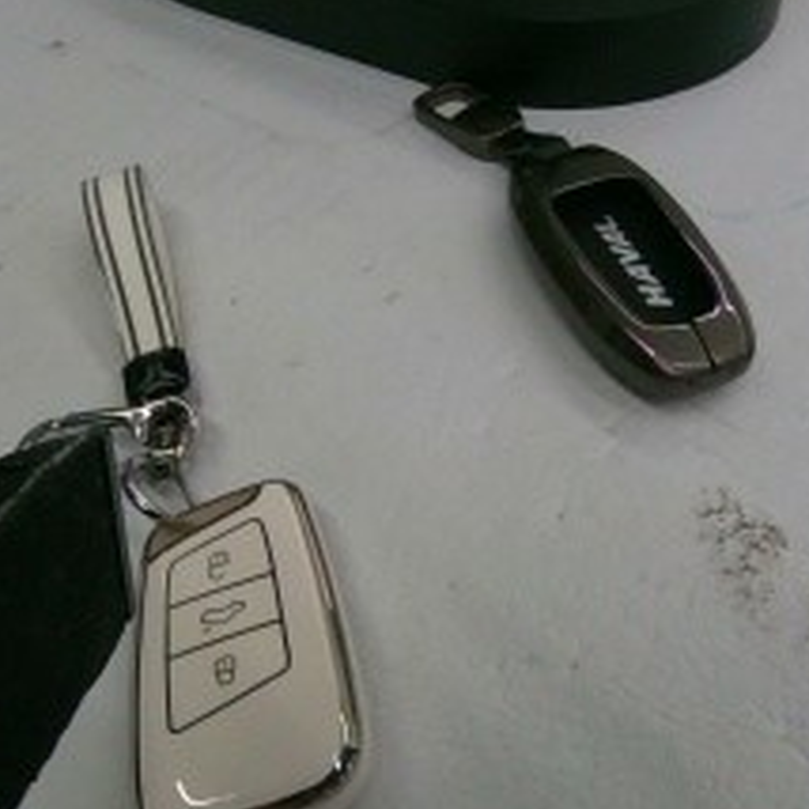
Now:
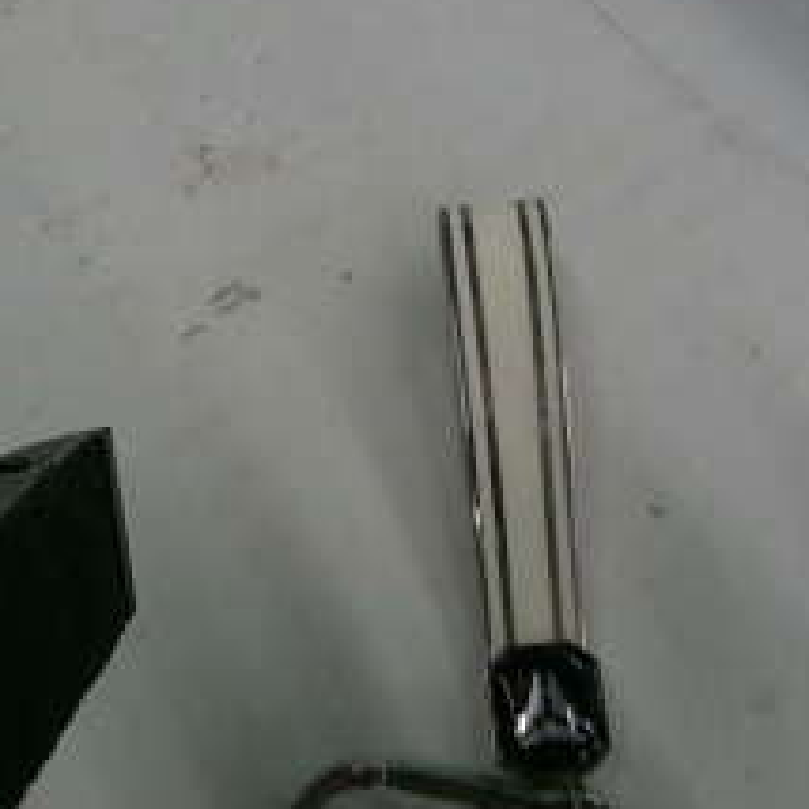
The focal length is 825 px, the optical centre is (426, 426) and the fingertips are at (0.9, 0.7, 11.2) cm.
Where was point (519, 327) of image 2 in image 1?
[126, 226]
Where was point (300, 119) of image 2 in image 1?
[26, 187]
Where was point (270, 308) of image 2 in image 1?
[9, 270]
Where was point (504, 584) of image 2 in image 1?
[133, 338]
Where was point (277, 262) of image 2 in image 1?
[14, 250]
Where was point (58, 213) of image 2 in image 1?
out of view
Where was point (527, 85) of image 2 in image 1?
[159, 141]
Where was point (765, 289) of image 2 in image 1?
[294, 194]
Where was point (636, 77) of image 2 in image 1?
[223, 124]
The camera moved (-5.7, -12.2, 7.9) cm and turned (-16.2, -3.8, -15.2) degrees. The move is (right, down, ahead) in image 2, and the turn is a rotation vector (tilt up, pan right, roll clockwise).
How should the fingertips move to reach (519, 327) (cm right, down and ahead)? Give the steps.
In image 1: (126, 226)
Lens distortion: small
Without the rotation = (126, 226) rotated by (16.2, 3.8, 15.2) degrees = (253, -114)
Parallax in y = -114 - 327 = -441 px
Pixels from centre = -114 - 426 = -540 px
Depth = (focal length * move down - pixels from centre * move ahead) / parallax = (825 * (-12.2) - (-540) * 7.9) / (-441) = (-10065 - (-4266)) / (-441) = -5799 / (-441) = 13.1 cm
Right of the camera = (x - centre x) * depth / focal length = (519 - 426) * 13.1 / 825 = 1.5 cm
Down from the camera = (y - centre y) * depth / focal length = (327 - 426) * 13.1 / 825 = -1.6 cm
Offset = (right, down, depth) - fingertips = (1.5, -1.6, 13.1) - (0.9, 0.7, 11.2) = (0.6, -2.3, 1.9) cm
Would the fingertips close on that exact spot? no
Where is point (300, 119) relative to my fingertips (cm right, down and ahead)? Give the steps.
In image 1: (26, 187)
Lens distortion: small
Without the rotation = (26, 187) rotated by (16.2, 3.8, 15.2) degrees = (154, -191)
Parallax in y = -191 - 119 = -310 px
Pixels from centre = -191 - 426 = -617 px
Depth = (focal length * move down - pixels from centre * move ahead) / parallax = (825 * (-12.2) - (-617) * 7.9) / (-310) = (-10065 - (-4874.3)) / (-310) = -5190.7 / (-310) = 16.7 cm
Right of the camera = (x - centre x) * depth / focal length = (300 - 426) * 16.7 / 825 = -2.6 cm
Down from the camera = (y - centre y) * depth / focal length = (119 - 426) * 16.7 / 825 = -6.2 cm
Offset = (right, down, depth) - fingertips = (-2.6, -6.2, 16.7) - (0.9, 0.7, 11.2) = (-3.5, -6.9, 5.5) cm
Would the fingertips close on that exact spot? no
